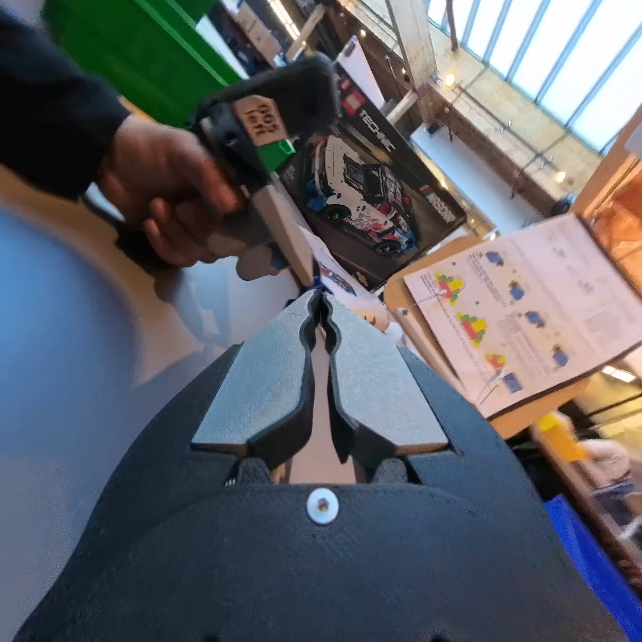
Measured from the camera, the surface at (231, 440) is 6.5 cm away.
In camera coordinates, the board at (521, 312) has a depth of 49.0 cm.
Depth comparison of the surface at (477, 391) and the Lego set box at (368, 194): the farther is the Lego set box at (368, 194).
Ranking the surface at (436, 384) and the surface at (342, 283) by depth, the farther comes out as the surface at (342, 283).
The surface at (310, 70) is at a depth of 19.5 cm.
From the lens, the surface at (239, 385) is about 8.0 cm away.
The photo places the surface at (78, 366) at a depth of 14.8 cm.
